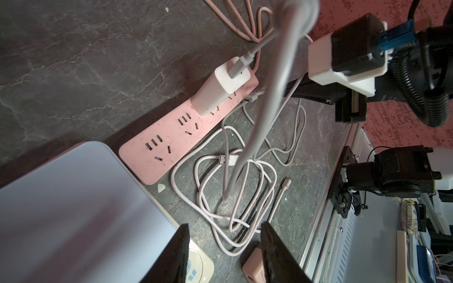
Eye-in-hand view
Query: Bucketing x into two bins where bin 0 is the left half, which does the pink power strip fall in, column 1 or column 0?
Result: Column 0.
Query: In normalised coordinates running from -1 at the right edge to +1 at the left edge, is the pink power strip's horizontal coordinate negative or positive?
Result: Positive.
